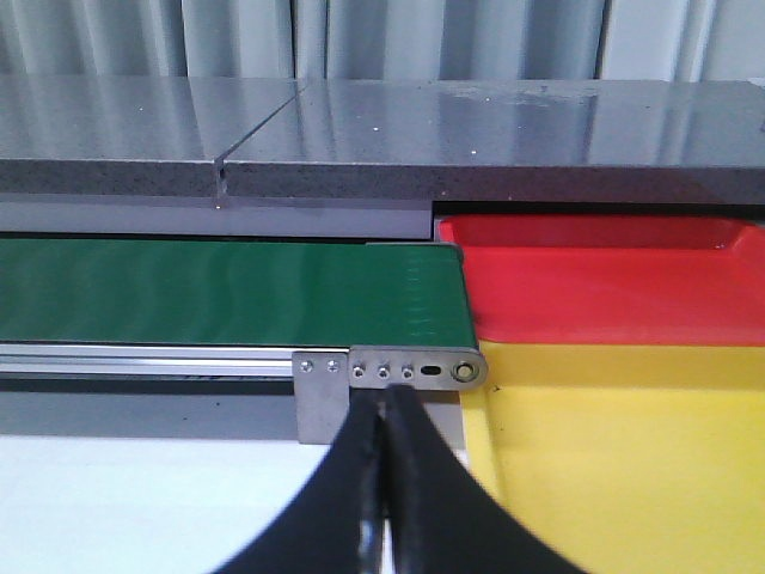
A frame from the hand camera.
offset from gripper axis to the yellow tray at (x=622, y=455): right by 5.6 inches / down by 6.2 inches
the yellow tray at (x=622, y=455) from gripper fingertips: 11.4 inches
